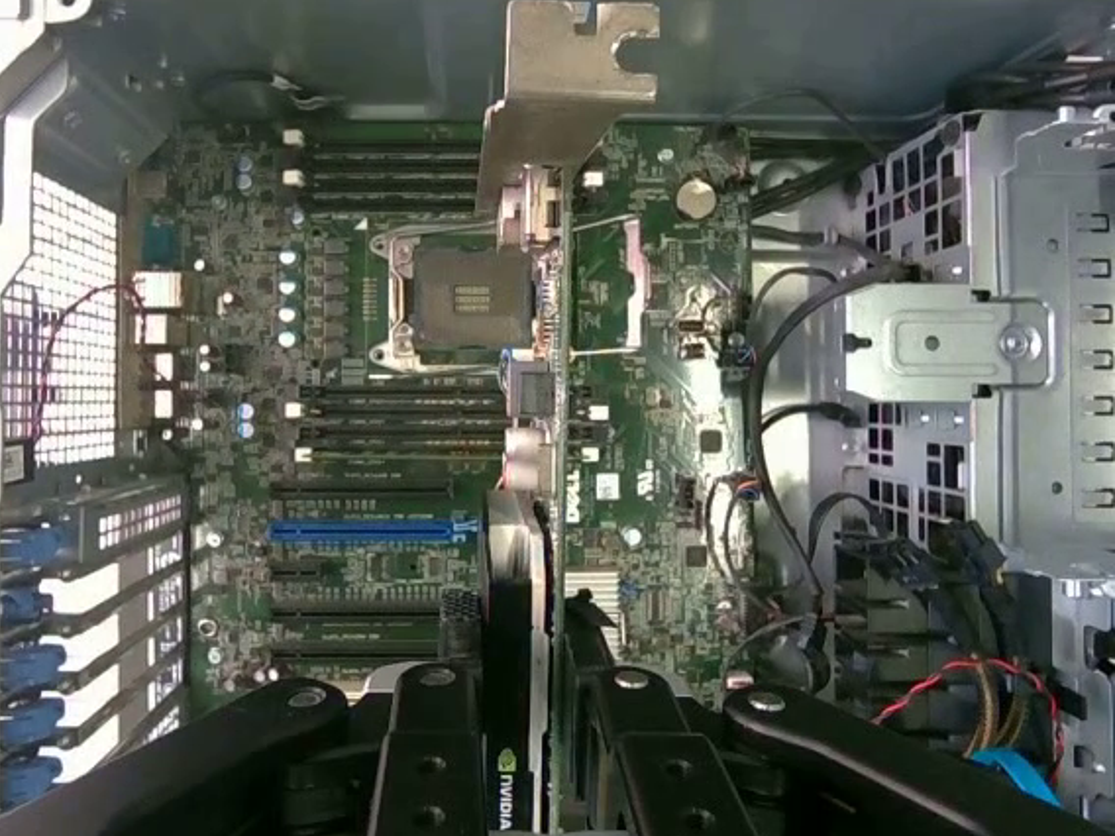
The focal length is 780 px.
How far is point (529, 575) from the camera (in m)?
0.13
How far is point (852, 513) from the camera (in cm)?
39.6
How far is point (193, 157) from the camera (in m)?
0.39
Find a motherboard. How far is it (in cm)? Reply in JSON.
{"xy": [366, 354], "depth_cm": 39.0}
